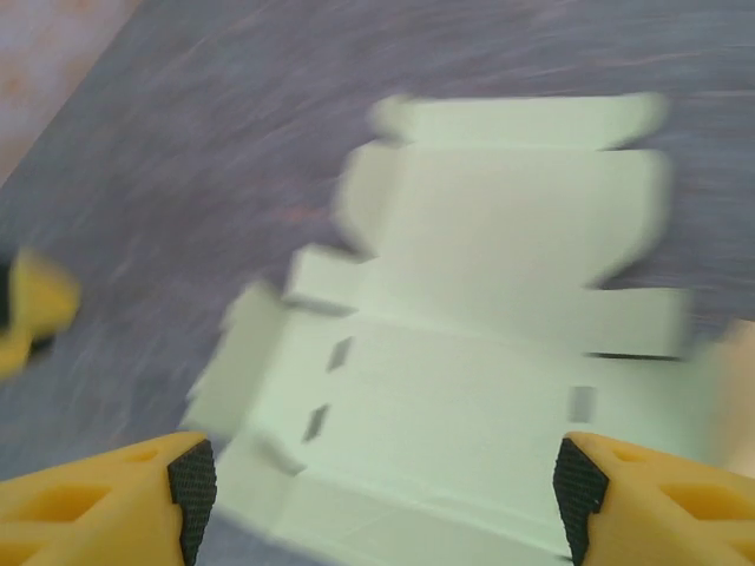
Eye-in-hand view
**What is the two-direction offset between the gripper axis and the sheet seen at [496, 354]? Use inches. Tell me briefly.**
It's 2.6 inches right and 3.4 inches down.

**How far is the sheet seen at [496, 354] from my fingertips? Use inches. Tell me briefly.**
Around 7.5 inches, I'd say.

